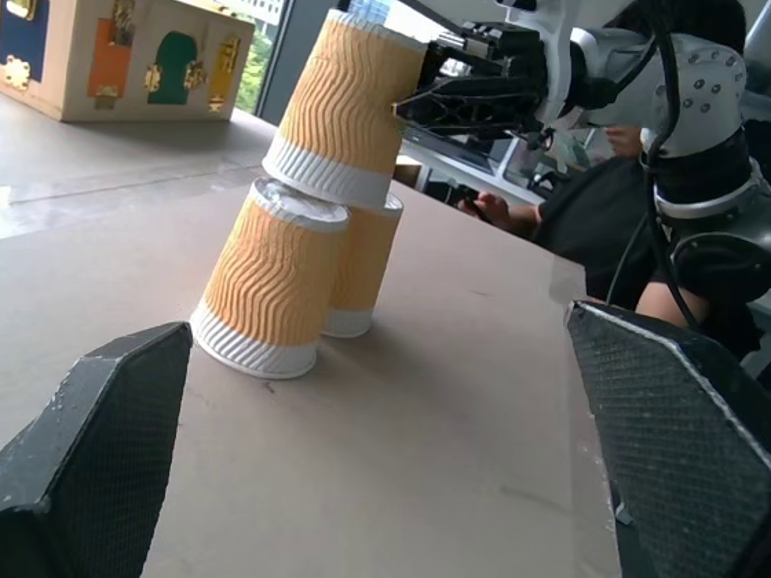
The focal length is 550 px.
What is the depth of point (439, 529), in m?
0.235
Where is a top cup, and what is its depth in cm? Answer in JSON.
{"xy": [335, 149], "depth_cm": 28.5}
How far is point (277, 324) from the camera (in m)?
0.283
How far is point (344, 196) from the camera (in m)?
0.293
